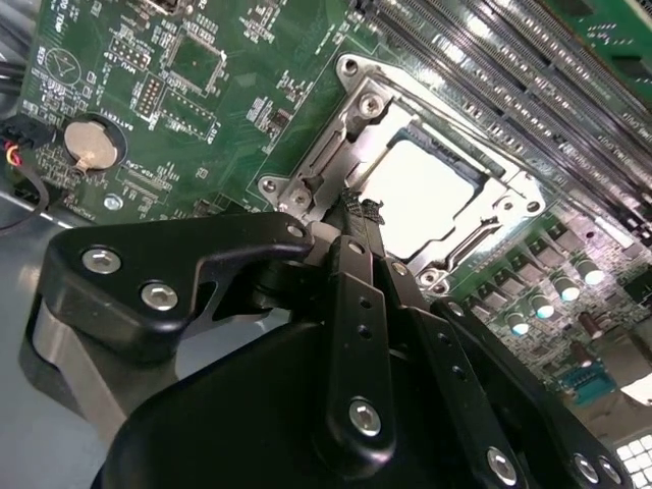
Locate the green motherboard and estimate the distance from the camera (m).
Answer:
(154,103), 0.150 m

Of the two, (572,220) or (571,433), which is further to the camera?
(572,220)

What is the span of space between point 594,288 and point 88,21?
0.774 feet

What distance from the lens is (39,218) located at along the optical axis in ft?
0.554

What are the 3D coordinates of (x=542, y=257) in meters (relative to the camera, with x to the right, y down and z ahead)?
(0.094, 0.006, 0.174)

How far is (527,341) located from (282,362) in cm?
18.2

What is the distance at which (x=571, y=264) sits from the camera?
0.183 m

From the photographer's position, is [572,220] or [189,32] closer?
[189,32]

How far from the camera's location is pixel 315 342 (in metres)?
0.083

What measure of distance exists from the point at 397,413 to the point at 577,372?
19.6 centimetres

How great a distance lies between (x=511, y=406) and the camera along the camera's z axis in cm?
9.3

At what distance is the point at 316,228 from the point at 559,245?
11.3 cm

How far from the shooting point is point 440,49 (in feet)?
0.436

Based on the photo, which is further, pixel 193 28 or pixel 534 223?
pixel 534 223

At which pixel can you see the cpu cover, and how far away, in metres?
(336, 154), 0.151 metres

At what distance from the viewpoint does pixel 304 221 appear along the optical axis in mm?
168

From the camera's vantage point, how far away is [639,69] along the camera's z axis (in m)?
0.119

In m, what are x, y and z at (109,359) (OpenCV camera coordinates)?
(-0.036, 0.020, 0.067)

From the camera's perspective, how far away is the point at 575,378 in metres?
0.222
